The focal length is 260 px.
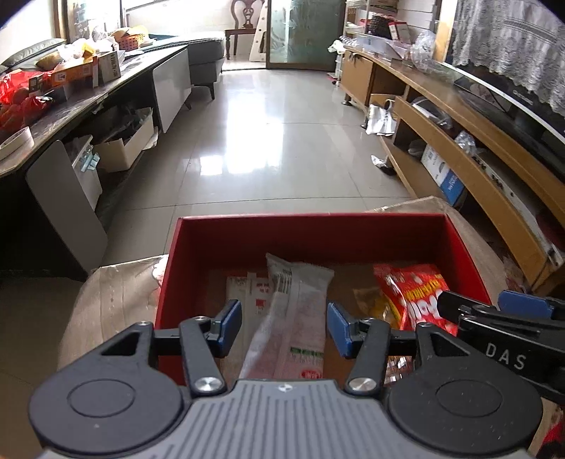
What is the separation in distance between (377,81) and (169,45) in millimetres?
1156

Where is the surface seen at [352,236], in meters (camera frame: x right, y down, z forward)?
(0.068, -0.008, 0.258)

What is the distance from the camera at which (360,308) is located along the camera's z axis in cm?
24.6

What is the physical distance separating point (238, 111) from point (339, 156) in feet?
2.21

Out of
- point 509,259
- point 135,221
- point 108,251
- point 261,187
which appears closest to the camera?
point 509,259

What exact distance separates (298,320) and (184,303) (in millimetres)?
101

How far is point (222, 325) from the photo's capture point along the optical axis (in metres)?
0.11

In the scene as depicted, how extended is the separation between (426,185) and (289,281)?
0.64 m

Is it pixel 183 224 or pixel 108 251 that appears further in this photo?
pixel 108 251

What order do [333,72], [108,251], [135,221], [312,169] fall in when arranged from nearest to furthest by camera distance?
[108,251] → [135,221] → [312,169] → [333,72]

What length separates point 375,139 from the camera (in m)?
1.13

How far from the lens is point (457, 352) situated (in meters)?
0.07

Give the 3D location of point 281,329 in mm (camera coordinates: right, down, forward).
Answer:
(-2, 69, 207)

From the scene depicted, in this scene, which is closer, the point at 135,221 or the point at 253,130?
the point at 135,221

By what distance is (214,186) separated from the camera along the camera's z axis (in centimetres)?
83.6

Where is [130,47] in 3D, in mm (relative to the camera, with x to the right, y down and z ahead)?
(-970, -1242, 1081)

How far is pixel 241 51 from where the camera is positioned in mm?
2542

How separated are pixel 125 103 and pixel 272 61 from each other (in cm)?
195.6

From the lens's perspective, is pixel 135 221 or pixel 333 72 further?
pixel 333 72

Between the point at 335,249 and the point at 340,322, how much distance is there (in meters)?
0.16

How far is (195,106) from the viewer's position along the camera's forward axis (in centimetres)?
135.3

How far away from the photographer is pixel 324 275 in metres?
0.25

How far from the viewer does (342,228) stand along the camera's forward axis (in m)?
0.25
